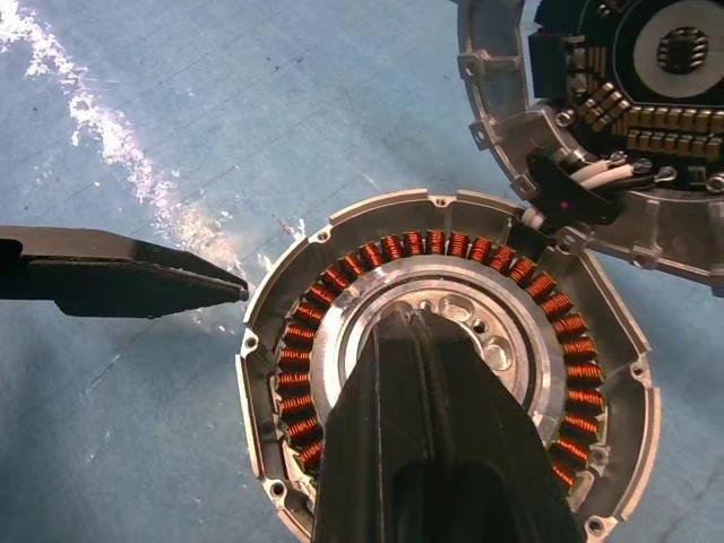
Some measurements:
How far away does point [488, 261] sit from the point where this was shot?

12.7 cm

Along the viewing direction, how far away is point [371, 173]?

17.7 cm

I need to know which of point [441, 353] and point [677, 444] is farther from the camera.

Point [677, 444]

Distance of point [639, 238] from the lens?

10.1 cm

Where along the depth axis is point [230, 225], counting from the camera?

17.1 cm

